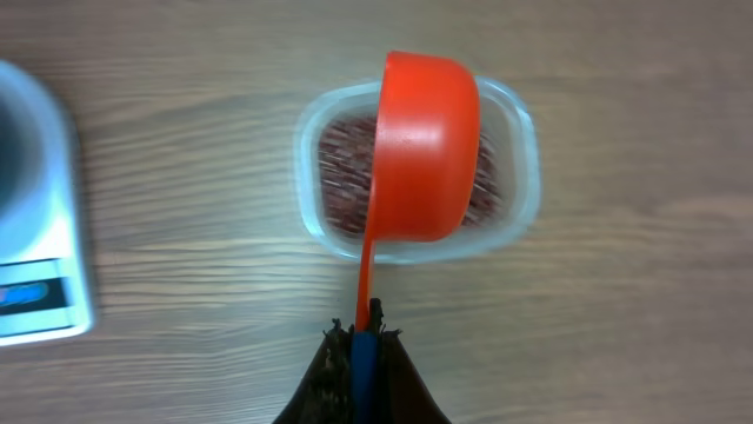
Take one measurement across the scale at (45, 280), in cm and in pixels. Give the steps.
Real size ≈ 19.0 cm
Edge pixels: (47, 91), (47, 339)
Size in pixels = 339 - 91 = 248 px
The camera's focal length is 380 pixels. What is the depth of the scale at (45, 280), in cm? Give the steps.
Distance from the camera = focal length · real size / size in pixels = 380 · 19.0 / 248 = 29.1 cm
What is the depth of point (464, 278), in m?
0.327
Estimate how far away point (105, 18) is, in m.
0.309
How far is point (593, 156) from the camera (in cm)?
33.6
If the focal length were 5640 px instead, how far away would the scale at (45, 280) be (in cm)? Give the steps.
Distance from the camera = focal length · real size / size in pixels = 5640 · 19.0 / 248 = 432.1 cm
